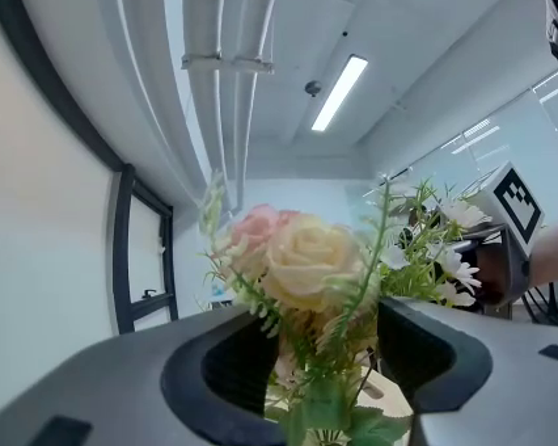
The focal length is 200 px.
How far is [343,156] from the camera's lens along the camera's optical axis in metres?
3.762

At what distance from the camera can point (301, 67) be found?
6.599ft

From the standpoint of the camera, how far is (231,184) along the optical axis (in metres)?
2.735

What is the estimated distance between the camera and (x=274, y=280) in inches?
3.28

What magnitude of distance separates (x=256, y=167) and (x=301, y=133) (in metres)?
1.042

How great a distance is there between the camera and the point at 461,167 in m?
1.886

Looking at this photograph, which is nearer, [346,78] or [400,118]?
[346,78]

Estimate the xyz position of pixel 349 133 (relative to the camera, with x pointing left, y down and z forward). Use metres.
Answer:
(-1.314, -1.765, 3.429)

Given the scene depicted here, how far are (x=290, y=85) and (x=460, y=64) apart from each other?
2.356 meters

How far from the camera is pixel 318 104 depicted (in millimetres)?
2643

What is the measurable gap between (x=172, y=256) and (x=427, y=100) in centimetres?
390.7

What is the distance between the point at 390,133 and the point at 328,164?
1.359 metres

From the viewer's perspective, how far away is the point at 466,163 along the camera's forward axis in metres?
1.801

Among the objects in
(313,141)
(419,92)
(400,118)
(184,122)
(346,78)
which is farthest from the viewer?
(313,141)

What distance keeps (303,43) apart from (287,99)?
87.6cm

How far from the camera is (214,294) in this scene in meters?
2.632

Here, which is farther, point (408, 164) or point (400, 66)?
point (408, 164)

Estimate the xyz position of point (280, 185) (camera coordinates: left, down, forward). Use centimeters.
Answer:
(-2.3, -63.8, 336.8)

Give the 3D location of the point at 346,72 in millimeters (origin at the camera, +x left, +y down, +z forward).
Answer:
(-607, -1511, 1573)

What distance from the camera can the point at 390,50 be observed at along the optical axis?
5.424ft

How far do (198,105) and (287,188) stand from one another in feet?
8.040

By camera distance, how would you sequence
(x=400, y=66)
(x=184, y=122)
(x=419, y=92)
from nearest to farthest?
(x=184, y=122)
(x=400, y=66)
(x=419, y=92)

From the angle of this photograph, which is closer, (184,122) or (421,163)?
(184,122)
